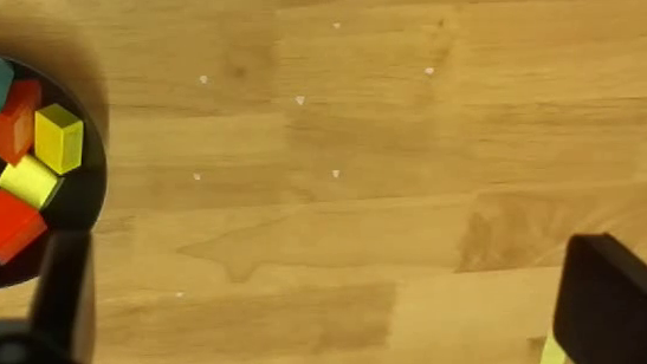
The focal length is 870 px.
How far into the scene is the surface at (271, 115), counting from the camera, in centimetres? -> 61.9 cm
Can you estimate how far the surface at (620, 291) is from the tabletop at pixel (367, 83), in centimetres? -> 48.7 cm
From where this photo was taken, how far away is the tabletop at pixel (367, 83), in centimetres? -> 62.9 cm
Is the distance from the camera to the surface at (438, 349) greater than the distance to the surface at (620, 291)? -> yes
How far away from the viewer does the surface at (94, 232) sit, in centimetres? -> 62.5 cm
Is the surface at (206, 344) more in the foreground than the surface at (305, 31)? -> no
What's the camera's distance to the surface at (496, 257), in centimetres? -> 74.1 cm
